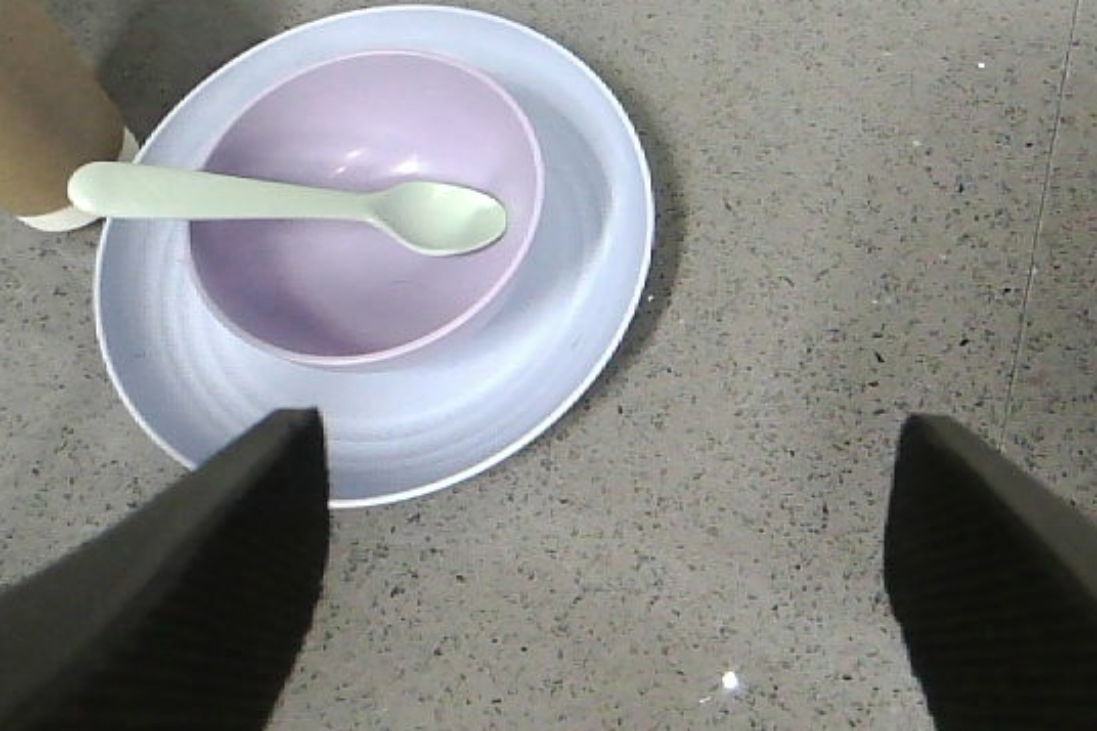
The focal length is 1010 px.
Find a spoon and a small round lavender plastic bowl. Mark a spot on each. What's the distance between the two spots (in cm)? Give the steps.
Spoon: at (434, 218), depth ≈ 40.8 cm
Small round lavender plastic bowl: at (324, 293), depth ≈ 40.3 cm
Difference across the image ≈ 5.2 cm
Depth difference = 40.8 − 40.3 = 0.5 cm
Total distance = √(difference across the image² + depth difference²) = √(5.2² + 0.5²) = 5.2 cm
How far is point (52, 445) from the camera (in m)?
0.39
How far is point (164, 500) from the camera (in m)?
0.09
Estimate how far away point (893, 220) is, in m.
0.41
